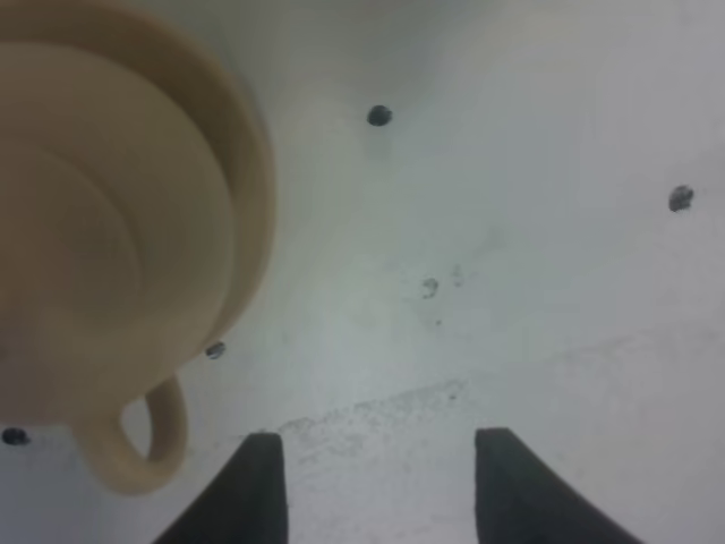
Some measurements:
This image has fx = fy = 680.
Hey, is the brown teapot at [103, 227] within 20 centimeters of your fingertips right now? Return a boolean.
true
